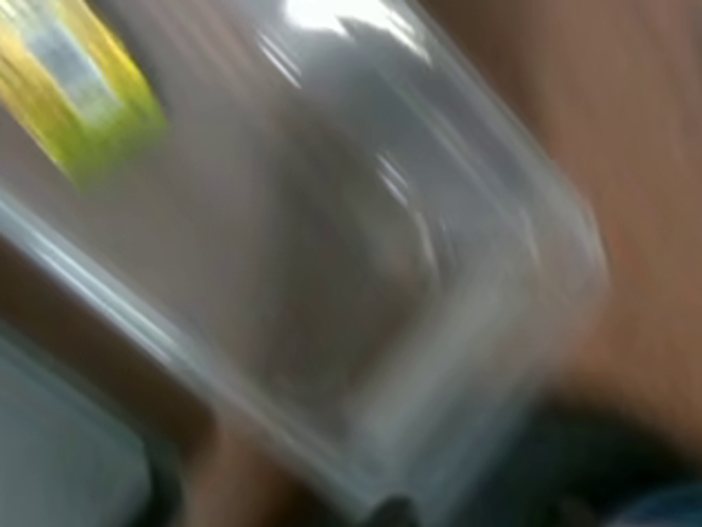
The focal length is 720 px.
Which of pixel <616, 521> and the yellow-green wrapper located at <69, 54> is at the greater distance from the camera? Looks like pixel <616, 521>.
Which of pixel <229, 435> and pixel <455, 452> is at the greater distance from the camera? Looks like pixel <229, 435>.
How far is pixel <269, 63> from me, looking through this camera, in centimetres? A rough figure will do. Pixel <269, 63> sits about 33 cm away.
